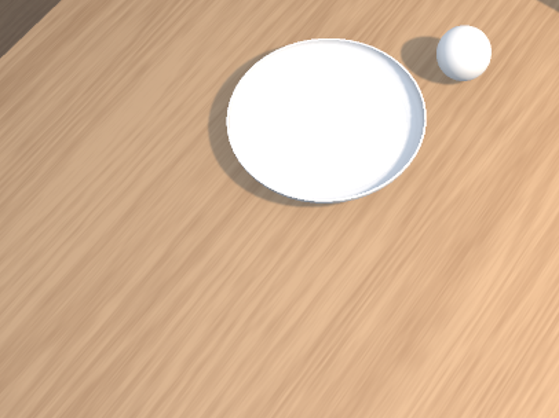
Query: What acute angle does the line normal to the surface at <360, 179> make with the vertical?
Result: ~2 degrees
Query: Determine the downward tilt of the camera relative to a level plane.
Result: ~59 degrees
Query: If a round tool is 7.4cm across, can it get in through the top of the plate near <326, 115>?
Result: Yes
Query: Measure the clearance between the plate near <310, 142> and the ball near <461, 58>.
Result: ~2.1cm
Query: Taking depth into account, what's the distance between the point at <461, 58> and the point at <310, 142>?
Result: ~12.3cm
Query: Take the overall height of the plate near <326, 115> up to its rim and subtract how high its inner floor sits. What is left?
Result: ~1.2cm
